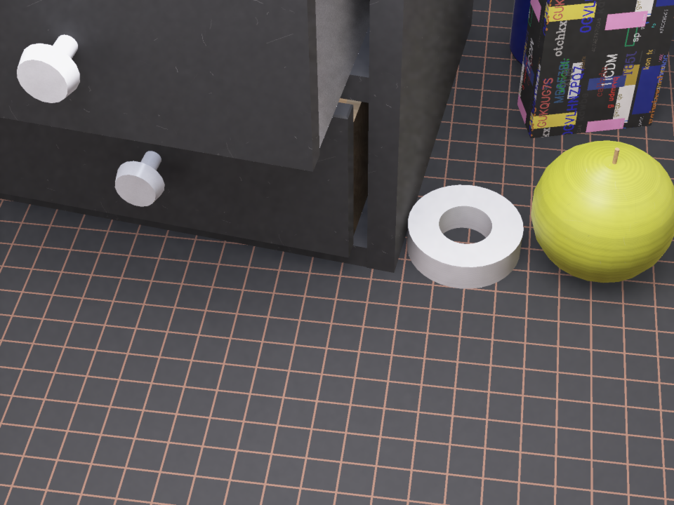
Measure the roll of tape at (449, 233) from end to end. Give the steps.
Actual size ≈ 6.7 cm
Edge pixels: (408, 228), (520, 244)
Size in pixels = √((520 - 408)² + (244 - 228)²) = 113 px
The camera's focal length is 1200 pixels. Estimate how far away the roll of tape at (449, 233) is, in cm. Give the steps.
Distance = focal length × actual size / size in pixels = 1200 × 6.7 / 113 = 71.2 cm
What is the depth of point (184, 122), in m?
0.564
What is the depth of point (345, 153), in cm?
64.2
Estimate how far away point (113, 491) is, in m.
0.617
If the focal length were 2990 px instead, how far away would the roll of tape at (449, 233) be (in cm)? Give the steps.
Distance = focal length × actual size / size in pixels = 2990 × 6.7 / 113 = 177.3 cm
